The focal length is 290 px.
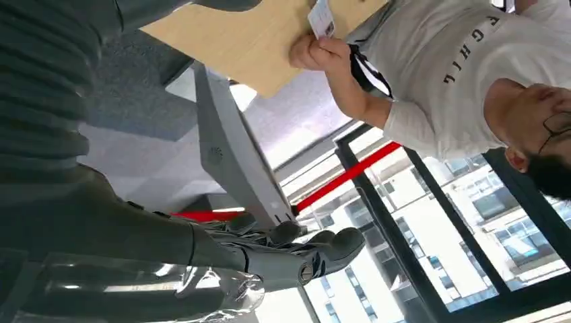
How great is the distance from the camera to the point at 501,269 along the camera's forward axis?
9.264ft

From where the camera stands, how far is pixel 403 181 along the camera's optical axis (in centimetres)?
348.6

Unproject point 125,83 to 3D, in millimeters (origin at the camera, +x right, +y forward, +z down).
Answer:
(-798, 1438, -399)

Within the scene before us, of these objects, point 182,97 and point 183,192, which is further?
point 183,192

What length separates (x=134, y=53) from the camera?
130.6cm

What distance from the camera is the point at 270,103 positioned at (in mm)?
2266

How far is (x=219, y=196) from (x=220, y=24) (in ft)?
10.266

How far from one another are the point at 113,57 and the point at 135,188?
1430 millimetres

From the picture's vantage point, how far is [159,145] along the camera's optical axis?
2038 mm

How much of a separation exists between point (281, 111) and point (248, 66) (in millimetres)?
1887

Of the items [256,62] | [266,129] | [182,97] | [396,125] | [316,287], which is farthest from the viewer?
[316,287]

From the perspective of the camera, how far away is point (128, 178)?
2.245 metres

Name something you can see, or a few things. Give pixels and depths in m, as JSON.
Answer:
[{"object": "card", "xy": [322, 19], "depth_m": 0.537}]

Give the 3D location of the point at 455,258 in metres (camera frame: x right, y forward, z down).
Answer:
(1.796, 3.063, 0.999)

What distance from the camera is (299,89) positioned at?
2281 millimetres

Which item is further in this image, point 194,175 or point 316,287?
point 316,287

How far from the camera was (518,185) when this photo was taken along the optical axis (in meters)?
2.699

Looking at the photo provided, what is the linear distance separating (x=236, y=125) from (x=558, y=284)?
122.18 inches
